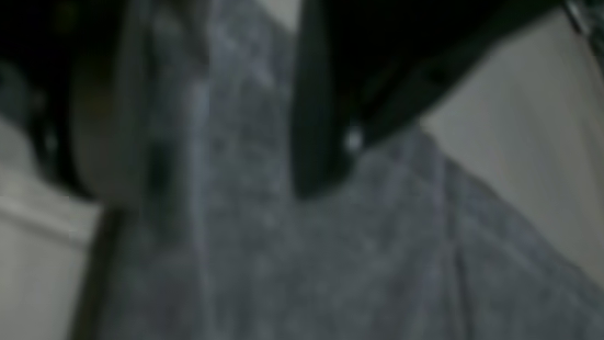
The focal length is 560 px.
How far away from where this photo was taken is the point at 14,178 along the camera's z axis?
93 mm

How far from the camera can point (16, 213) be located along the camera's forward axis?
0.304ft

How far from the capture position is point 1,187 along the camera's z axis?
91 millimetres

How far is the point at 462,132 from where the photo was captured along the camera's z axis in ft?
0.94
